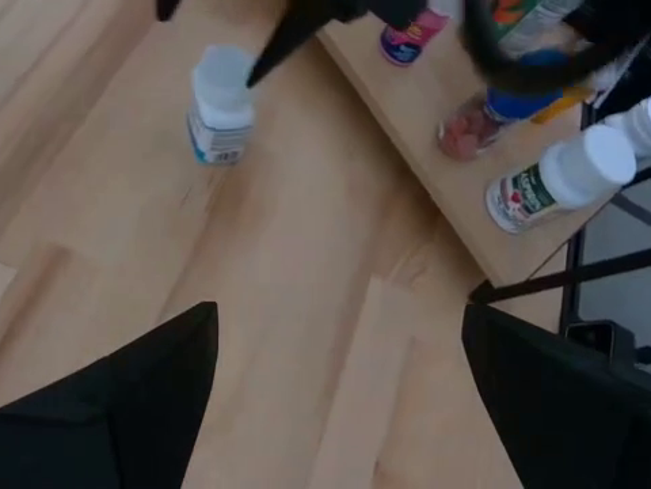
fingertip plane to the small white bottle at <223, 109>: 20.4 centimeters
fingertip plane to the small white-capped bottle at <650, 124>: 24.9 centimeters
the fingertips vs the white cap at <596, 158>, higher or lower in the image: lower
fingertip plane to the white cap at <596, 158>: 19.3 centimeters
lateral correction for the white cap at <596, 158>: right
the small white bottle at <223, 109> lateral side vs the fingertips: left
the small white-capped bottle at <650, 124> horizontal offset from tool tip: 25.3 centimeters to the right
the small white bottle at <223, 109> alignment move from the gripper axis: 6.5 centimeters to the left, 4.3 centimeters up
